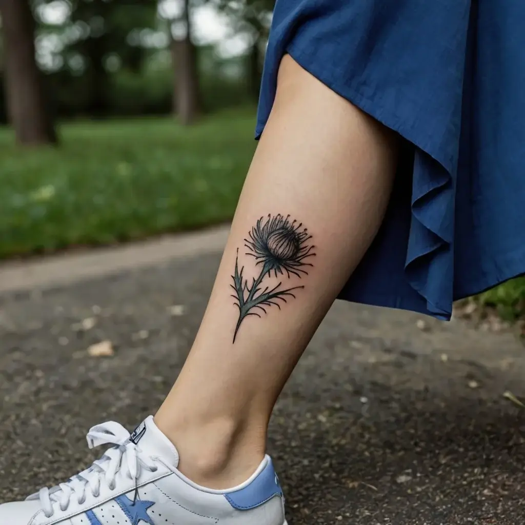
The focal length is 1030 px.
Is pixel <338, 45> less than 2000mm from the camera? yes
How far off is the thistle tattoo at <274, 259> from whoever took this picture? 34.0in
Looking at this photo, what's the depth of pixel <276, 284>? 33.8in
